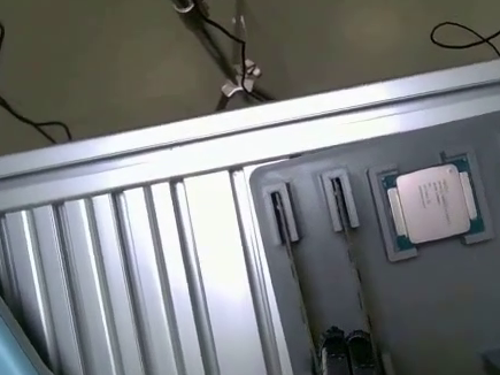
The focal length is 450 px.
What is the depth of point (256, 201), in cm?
27.9
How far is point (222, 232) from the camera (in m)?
0.295
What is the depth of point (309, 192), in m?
0.281
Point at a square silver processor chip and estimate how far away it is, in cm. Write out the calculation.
Position in the image: (431, 197)
Edge pixels: (391, 213), (471, 195)
Apparent size = √((471 - 391)² + (213 - 195)²) = 82 px
Actual size ≈ 4.8 cm
Depth = focal length · actual size / apparent size = 450 · 4.8 / 82 = 26.3 cm
